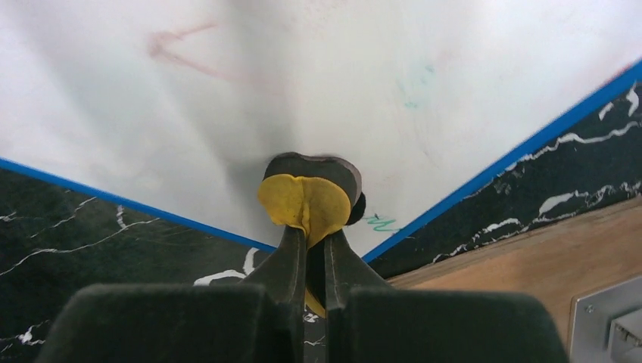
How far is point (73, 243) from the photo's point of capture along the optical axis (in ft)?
0.518

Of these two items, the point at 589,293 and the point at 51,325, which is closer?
the point at 51,325

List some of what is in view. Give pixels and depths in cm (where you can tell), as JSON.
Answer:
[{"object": "small green scribble", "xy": [382, 222], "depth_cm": 15.4}, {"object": "board", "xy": [303, 84]}]

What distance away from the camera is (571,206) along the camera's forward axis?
0.226m

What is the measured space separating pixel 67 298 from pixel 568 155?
0.303m

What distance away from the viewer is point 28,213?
14.9cm

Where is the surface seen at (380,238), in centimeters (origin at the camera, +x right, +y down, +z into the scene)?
(2.9, 2.7, 16.2)

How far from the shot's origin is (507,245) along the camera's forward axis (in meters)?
0.216

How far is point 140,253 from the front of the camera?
16.7cm

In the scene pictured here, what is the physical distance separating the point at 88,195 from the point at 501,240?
9.53 inches

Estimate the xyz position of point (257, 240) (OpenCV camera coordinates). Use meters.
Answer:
(-0.034, 0.030, 0.174)

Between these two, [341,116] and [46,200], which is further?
[46,200]

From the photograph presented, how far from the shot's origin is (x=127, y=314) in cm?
3.3

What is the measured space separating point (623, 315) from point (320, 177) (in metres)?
0.290

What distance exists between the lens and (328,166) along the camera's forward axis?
0.121m

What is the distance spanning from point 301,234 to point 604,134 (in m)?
0.217

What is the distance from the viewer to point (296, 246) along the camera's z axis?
0.353 feet

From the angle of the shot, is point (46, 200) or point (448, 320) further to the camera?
point (46, 200)
